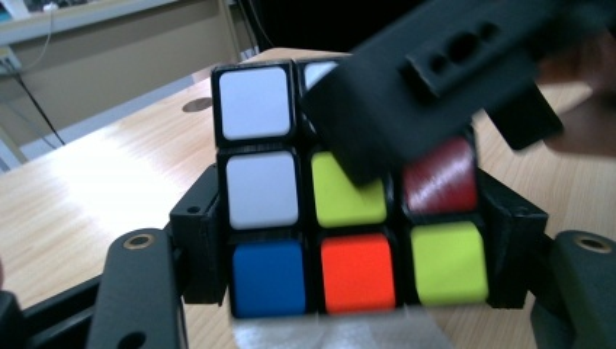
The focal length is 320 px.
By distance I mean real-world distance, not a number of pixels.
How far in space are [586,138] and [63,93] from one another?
5.385 feet

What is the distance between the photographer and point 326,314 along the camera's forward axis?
71mm

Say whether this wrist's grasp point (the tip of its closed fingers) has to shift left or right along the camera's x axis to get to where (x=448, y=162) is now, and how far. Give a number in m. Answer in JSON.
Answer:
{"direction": "right", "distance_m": 0.026}

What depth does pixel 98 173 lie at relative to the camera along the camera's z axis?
342 mm

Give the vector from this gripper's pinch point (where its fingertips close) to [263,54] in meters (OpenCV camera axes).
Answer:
(-0.095, -0.235, 0.499)

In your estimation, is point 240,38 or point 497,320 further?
point 240,38

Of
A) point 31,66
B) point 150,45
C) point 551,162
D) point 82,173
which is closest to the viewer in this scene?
point 551,162

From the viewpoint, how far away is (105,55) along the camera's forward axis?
1362 millimetres

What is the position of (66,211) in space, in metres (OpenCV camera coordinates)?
(-0.227, 0.035, 0.294)

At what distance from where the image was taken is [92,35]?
1.306 meters

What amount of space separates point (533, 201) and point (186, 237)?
24.1 centimetres

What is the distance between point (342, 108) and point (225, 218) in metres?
0.037

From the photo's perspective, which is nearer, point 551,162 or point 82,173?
point 551,162

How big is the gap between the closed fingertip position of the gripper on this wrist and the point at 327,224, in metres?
0.042

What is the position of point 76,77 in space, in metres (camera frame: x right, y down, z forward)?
(-0.964, -0.403, 1.302)

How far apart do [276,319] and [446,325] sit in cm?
13.1

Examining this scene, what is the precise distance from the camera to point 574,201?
0.218 m

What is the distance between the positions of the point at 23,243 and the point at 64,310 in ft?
0.919

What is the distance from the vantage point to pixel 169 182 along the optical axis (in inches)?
12.11

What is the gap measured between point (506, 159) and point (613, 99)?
173 millimetres

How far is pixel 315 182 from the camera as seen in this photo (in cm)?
7.0

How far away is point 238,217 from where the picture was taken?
73 millimetres

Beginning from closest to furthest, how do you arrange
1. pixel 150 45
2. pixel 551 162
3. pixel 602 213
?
pixel 602 213, pixel 551 162, pixel 150 45

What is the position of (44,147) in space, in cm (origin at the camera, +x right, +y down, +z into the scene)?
(-109.1, -11.2, 129.5)

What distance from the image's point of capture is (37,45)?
3.884 feet

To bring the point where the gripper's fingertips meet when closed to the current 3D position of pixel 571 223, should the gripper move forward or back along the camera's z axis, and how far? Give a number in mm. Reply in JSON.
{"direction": "forward", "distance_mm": 92}

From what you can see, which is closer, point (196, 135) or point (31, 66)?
point (196, 135)
